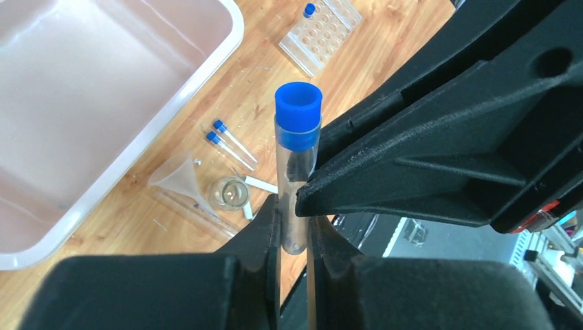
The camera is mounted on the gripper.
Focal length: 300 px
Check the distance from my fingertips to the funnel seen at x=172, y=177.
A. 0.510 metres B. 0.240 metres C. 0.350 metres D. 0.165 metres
B
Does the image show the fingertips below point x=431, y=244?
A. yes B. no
B
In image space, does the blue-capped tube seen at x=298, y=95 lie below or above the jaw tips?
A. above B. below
A
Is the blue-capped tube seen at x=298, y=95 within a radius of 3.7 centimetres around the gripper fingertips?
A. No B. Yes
A
